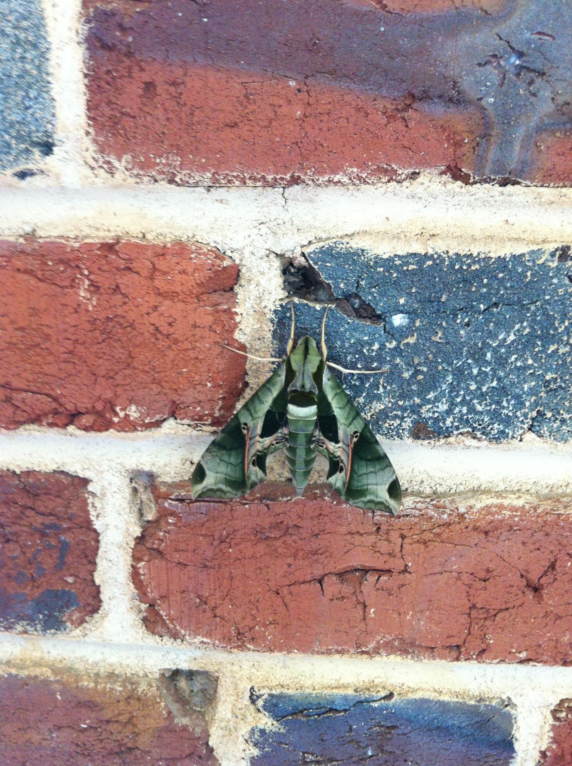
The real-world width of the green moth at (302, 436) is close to 5.8 cm.
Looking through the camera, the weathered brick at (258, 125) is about 18.4 cm away.
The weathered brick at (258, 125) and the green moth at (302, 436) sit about 9.2 cm from each other.
